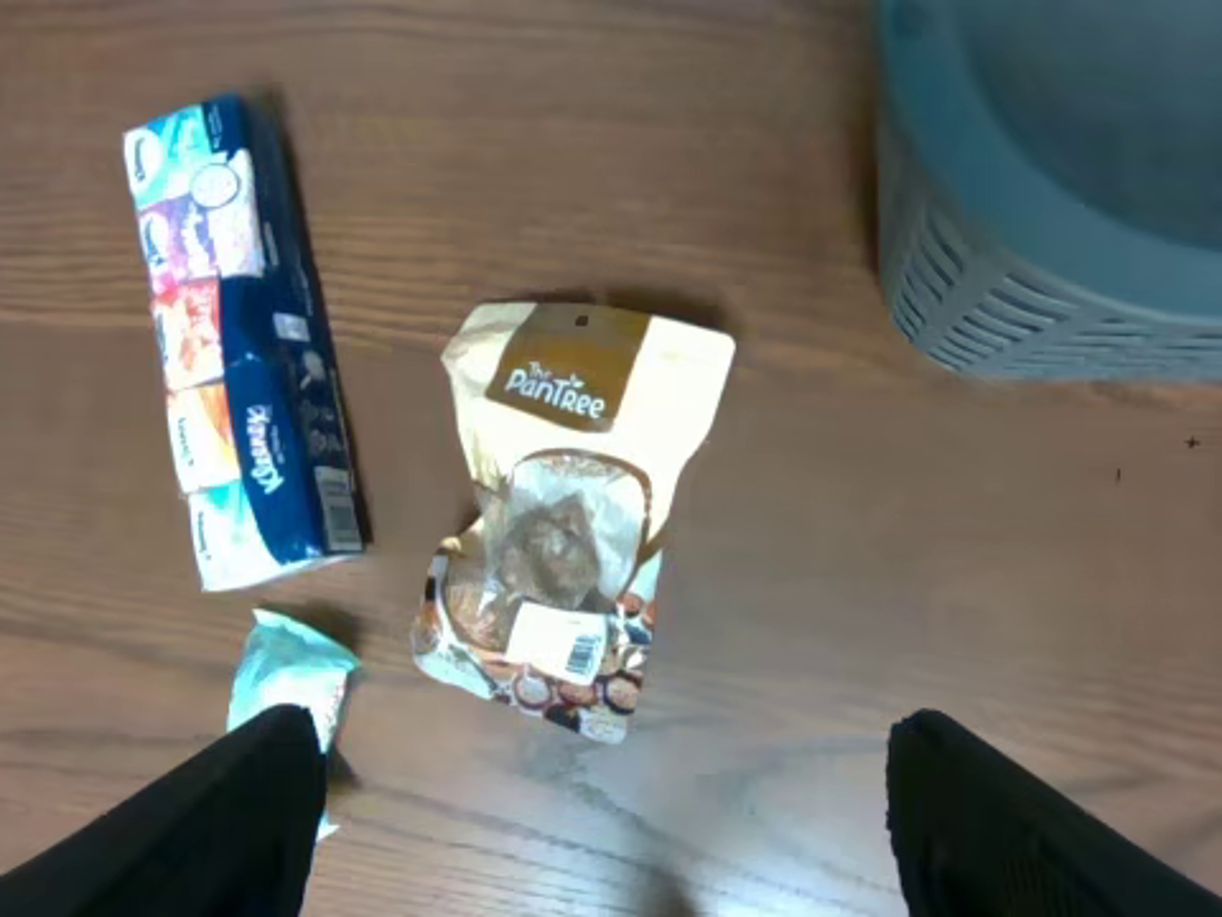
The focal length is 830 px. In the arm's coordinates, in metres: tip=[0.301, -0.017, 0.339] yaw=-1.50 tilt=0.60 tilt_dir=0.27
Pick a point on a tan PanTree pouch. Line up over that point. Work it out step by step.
Tan PanTree pouch: at (558, 510)
Where the gripper would land: (688, 606)
Offset right in the image ≈ -0.067 m
Offset up in the image ≈ 0.050 m
Image right, in the arm's axes = (cos(yaw), sin(yaw)) = (cos(-1.50), sin(-1.50)) = (0.071, -0.997)
Image up, in the arm's axes = (-sin(yaw), cos(yaw)) = (0.997, 0.071)
Move = offset right × image right + offset up × image up = -0.067 × (0.071, -0.997) + 0.050 × (0.997, 0.071) = (0.045, 0.070) m
Goal = tip + move = (0.301, -0.017) + (0.045, 0.070) = (0.346, 0.053) m
Distance to move = √(0.045² + 0.070²) = 0.083 m
Already lined up (within 0.02 m)? 0.083 ≥ 0.02, so no
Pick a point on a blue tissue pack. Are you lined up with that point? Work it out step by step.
Blue tissue pack: at (240, 332)
Where the gripper would land: (688, 606)
Offset right in the image ≈ -0.230 m
Offset up in the image ≈ 0.140 m
Image right, in the arm's axes = (cos(yaw), sin(yaw)) = (cos(-1.50), sin(-1.50)) = (0.071, -0.997)
Image up, in the arm's axes = (-sin(yaw), cos(yaw)) = (0.997, 0.071)
Move = offset right × image right + offset up × image up = -0.230 × (0.071, -0.997) + 0.140 × (0.997, 0.071) = (0.123, 0.239) m
Goal = tip + move = (0.301, -0.017) + (0.123, 0.239) = (0.424, 0.222) m
Distance to move = √(0.123² + 0.239²) = 0.269 m
Lined up (within 0.02 m)? 0.269 ≥ 0.02, so no
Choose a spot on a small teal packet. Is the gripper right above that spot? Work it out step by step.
Small teal packet: at (294, 676)
Where the gripper would land: (688, 606)
Offset right in the image ≈ -0.201 m
Offset up in the image ≈ -0.037 m
Image right, in the arm's axes = (cos(yaw), sin(yaw)) = (cos(-1.50), sin(-1.50)) = (0.071, -0.997)
Image up, in the arm's axes = (-sin(yaw), cos(yaw)) = (0.997, 0.071)
Move = offset right × image right + offset up × image up = -0.201 × (0.071, -0.997) + (-0.037) × (0.997, 0.071) = (-0.051, 0.198) m
Goal = tip + move = (0.301, -0.017) + (-0.051, 0.198) = (0.250, 0.181) m
Distance to move = √((-0.051)² + 0.198²) = 0.204 m
Lined up (within 0.02 m)? 0.204 ≥ 0.02, so no
